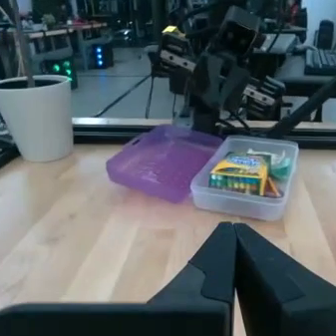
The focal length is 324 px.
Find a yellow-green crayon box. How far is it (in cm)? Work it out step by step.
Pixel: (242, 177)
Edges: (215, 168), (267, 177)
Span in pixels = √((267 - 215)² + (177 - 168)²) = 53 px
Physical span ≈ 7.4 cm
Depth = focal length × physical span / span in pixels = 324 × 7.4 / 53 = 45.2 cm
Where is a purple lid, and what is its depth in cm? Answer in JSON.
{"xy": [158, 164], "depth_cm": 54.6}
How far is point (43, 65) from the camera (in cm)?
424.7
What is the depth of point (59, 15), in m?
4.410
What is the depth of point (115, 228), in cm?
42.3
